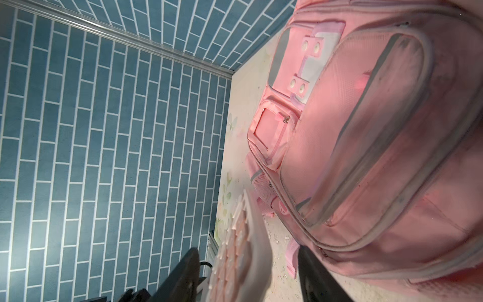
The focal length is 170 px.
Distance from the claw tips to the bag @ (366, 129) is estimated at 15.7 cm.
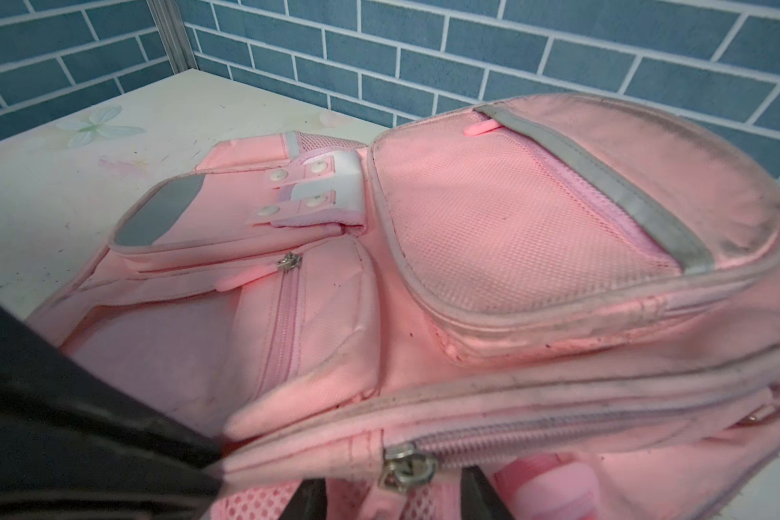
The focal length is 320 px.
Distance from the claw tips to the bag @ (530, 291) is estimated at 7.3 cm.
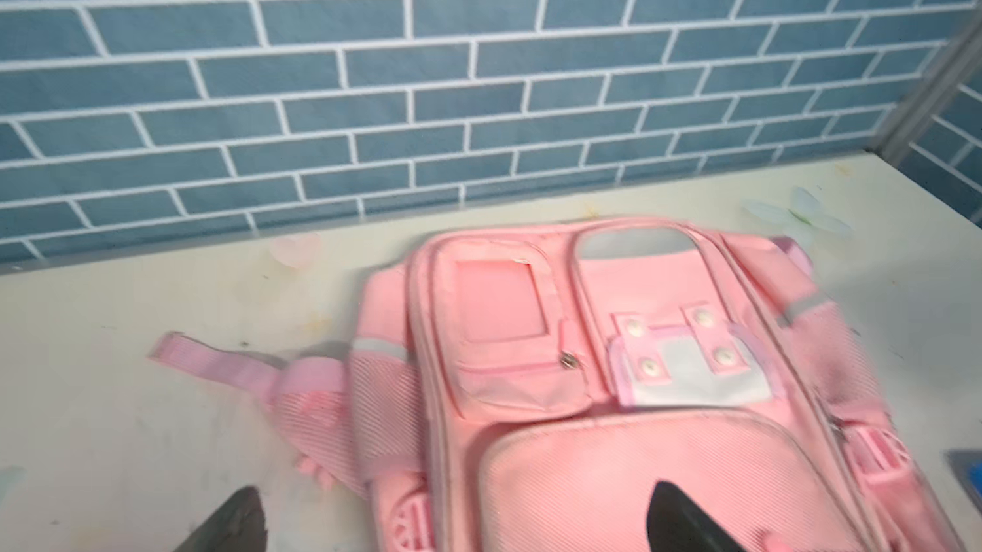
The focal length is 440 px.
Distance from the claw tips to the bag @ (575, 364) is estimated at 26.6 cm.
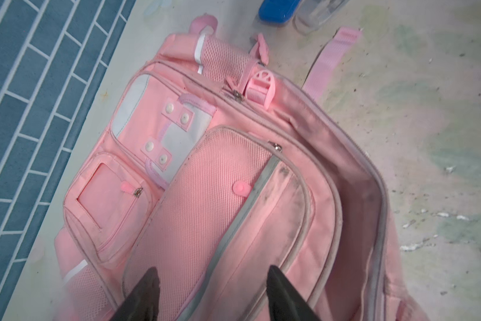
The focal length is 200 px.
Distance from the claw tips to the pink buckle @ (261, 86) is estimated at 17.2 cm.
